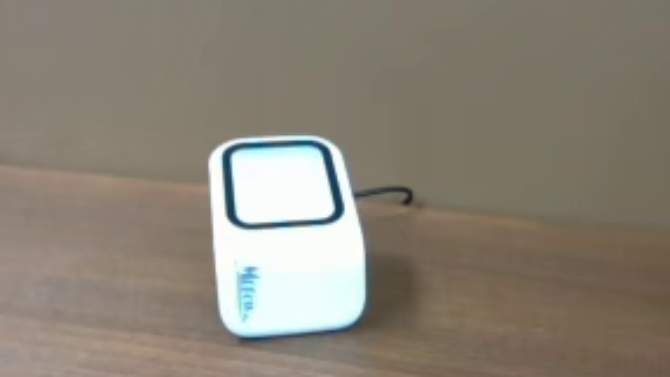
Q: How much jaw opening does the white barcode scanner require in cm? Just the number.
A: 9.0
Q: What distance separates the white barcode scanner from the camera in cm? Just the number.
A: 46.5
